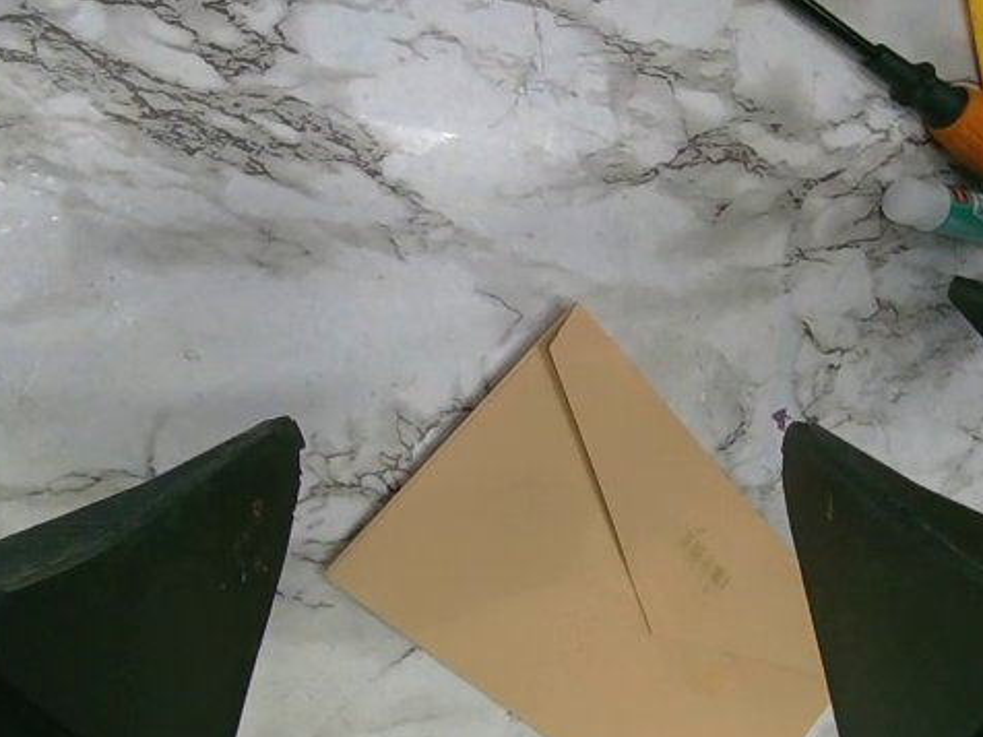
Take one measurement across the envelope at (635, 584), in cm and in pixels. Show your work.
Real size: about 11.0 cm
Edge pixels: (516, 714), (729, 483)
Apparent size = sqrt((729 - 516)^2 + (714 - 483)^2) = 314 px
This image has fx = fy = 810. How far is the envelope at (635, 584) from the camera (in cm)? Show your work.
Distance = focal length * real size / apparent size = 810 * 11.0 / 314 = 28.4 cm
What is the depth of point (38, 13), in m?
0.182
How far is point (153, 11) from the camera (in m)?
0.193
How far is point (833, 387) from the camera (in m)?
0.322
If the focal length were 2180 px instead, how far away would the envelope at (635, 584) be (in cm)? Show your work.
Distance = focal length * real size / apparent size = 2180 * 11.0 / 314 = 76.4 cm
